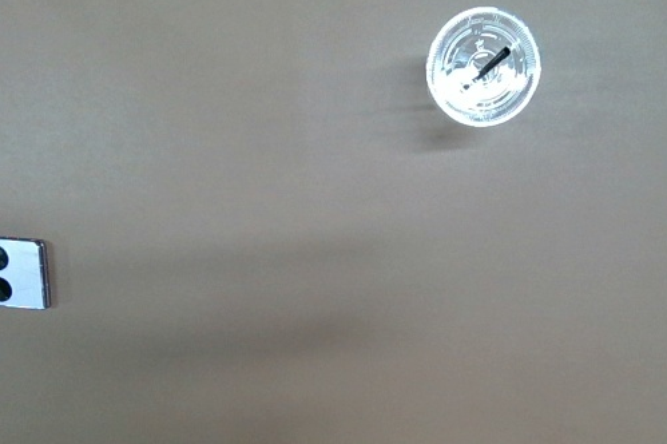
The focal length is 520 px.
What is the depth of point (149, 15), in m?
0.567
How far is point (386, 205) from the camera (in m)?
0.609
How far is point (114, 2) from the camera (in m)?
0.564
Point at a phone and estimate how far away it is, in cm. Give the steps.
Position in the image: (15, 273)
Opposite edges: (14, 238), (14, 308)
Apparent size = 308 − 238 = 70 px
Physical size ≈ 8.7 cm
Depth = focal length × physical size / apparent size = 520 × 8.7 / 70 = 64.6 cm
